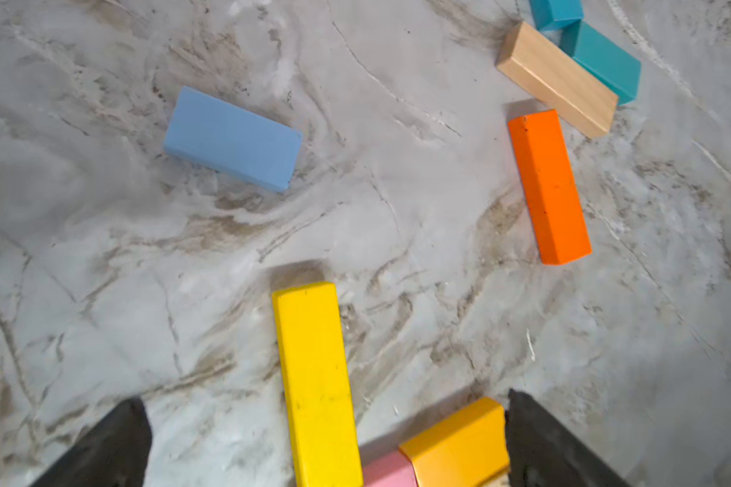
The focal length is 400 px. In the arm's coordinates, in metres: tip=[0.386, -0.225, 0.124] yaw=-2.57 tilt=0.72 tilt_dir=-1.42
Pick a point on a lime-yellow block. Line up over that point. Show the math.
Lime-yellow block: at (307, 314)
Spot straight below the gripper: (253, 339)
Offset right in the picture ≈ 0.023 m
Offset up in the picture ≈ 0.011 m
Picture right, in the arm's axes = (cos(yaw), sin(yaw)) = (cos(-2.57), sin(-2.57)) = (-0.841, -0.541)
Picture up, in the arm's axes = (-sin(yaw), cos(yaw)) = (0.541, -0.841)
Move = offset right × picture right + offset up × picture up = 0.023 × (-0.841, -0.541) + 0.011 × (0.541, -0.841) = (-0.013, -0.022) m
Target = tip + move = (0.386, -0.225) + (-0.013, -0.022) = (0.373, -0.247) m
Length of the move = √((-0.013)² + (-0.022)²) = 0.026 m
Already lined up (within 0.02 m)? 0.026 ≥ 0.02, so no
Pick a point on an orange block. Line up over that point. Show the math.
Orange block: at (536, 131)
Spot straight below the gripper: (253, 339)
Offset right in the picture ≈ 0.172 m
Offset up in the picture ≈ 0.110 m
Picture right, in the arm's axes = (cos(yaw), sin(yaw)) = (cos(-2.57), sin(-2.57)) = (-0.841, -0.541)
Picture up, in the arm's axes = (-sin(yaw), cos(yaw)) = (0.541, -0.841)
Move = offset right × picture right + offset up × picture up = 0.172 × (-0.841, -0.541) + 0.110 × (0.541, -0.841) = (-0.085, -0.186) m
Target = tip + move = (0.386, -0.225) + (-0.085, -0.186) = (0.301, -0.411) m
Length of the move = √((-0.085)² + (-0.186)²) = 0.205 m
Already lined up (within 0.02 m)? 0.205 ≥ 0.02, so no
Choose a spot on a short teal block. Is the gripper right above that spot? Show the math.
Short teal block: at (588, 47)
Spot straight below the gripper: (253, 339)
Offset right in the picture ≈ 0.223 m
Offset up in the picture ≈ 0.171 m
Picture right, in the arm's axes = (cos(yaw), sin(yaw)) = (cos(-2.57), sin(-2.57)) = (-0.841, -0.541)
Picture up, in the arm's axes = (-sin(yaw), cos(yaw)) = (0.541, -0.841)
Move = offset right × picture right + offset up × picture up = 0.223 × (-0.841, -0.541) + 0.171 × (0.541, -0.841) = (-0.095, -0.264) m
Target = tip + move = (0.386, -0.225) + (-0.095, -0.264) = (0.291, -0.489) m
Length of the move = √((-0.095)² + (-0.264)²) = 0.281 m
Lined up (within 0.02 m)? 0.281 ≥ 0.02, so no
